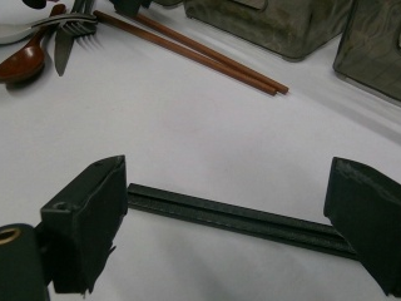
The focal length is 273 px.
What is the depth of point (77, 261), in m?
0.063
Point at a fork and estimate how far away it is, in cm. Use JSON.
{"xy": [80, 24], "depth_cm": 30.0}
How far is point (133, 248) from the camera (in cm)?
13.5
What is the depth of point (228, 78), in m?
0.214
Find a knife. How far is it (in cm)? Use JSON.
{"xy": [61, 53], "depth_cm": 27.3}
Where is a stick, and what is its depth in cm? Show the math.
Location: (234, 221)
Endpoints: (240, 232), (245, 209)
Span in pixels = √((245 - 240)² + (232 - 209)²) = 24 px
Physical span ≈ 1.2 cm
Depth = focal length · physical span / span in pixels = 273 · 1.2 / 24 = 13.6 cm
